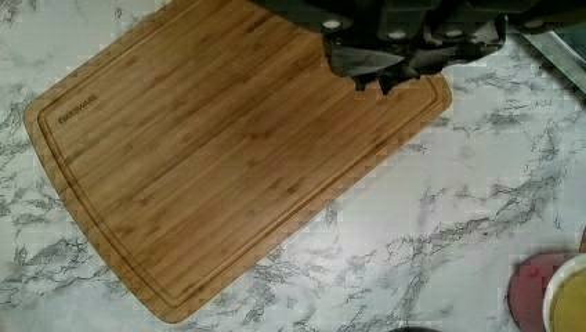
Q1. Measure the straight-line distance from the bamboo cutting board at (208, 159) to point (264, 137). In centimetres, please. A rough figure will do.
A1. 7 cm

Q2. Distance between point (440, 274) and point (340, 306) please
In centimetres, please. A rough figure will do.
A2. 11 cm

Q3. Guess how far point (118, 145) is from the lens. In centimetres, please. A rough figure will do.
A3. 47 cm

